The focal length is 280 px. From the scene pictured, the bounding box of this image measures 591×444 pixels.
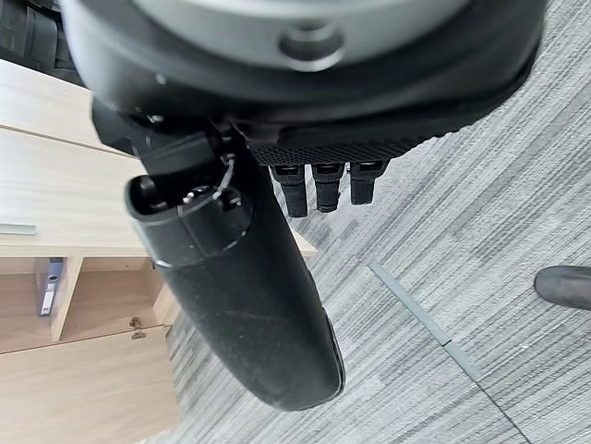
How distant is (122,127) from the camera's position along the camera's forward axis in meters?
0.057

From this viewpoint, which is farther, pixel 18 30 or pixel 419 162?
pixel 18 30

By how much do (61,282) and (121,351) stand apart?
15.33 inches

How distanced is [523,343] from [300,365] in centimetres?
58.1

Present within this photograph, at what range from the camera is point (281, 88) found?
0.049 meters

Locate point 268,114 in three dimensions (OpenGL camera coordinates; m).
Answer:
(-0.005, 0.023, -0.054)

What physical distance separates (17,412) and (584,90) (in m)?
1.592

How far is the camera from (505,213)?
1.672 ft

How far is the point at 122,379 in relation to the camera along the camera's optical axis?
3.508ft

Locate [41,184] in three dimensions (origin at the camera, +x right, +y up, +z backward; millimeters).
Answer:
(-409, 77, -449)

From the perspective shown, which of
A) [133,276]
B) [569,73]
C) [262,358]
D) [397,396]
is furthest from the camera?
[133,276]

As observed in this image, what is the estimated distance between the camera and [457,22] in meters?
0.044

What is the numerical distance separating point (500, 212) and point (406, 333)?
30.4 cm

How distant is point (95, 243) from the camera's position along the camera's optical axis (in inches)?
16.37

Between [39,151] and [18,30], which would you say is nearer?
[39,151]

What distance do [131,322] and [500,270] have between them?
1.305 m

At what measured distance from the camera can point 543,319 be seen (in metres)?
0.465

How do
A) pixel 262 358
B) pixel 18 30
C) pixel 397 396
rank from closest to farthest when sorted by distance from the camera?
pixel 262 358 → pixel 397 396 → pixel 18 30

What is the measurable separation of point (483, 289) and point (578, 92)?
14.20 inches

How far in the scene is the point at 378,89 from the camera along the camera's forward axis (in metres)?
0.050

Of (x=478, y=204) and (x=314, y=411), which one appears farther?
(x=314, y=411)

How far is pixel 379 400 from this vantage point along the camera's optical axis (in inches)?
25.32

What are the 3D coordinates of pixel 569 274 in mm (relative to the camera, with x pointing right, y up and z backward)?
(426, -65, -429)
